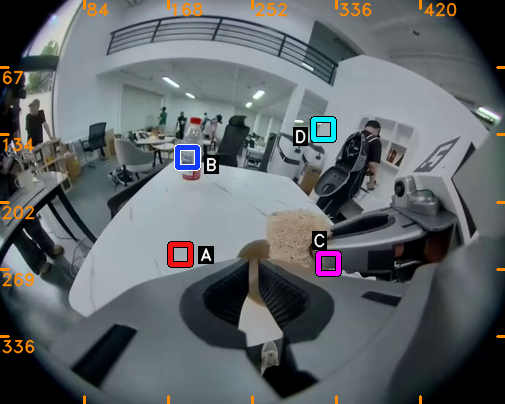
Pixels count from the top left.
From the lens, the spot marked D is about 256 centimeters away.
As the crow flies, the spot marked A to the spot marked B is 27 centimeters.
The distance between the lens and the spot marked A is 19 centimeters.
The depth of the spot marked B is 32 centimeters.
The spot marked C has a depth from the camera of 10 centimeters.
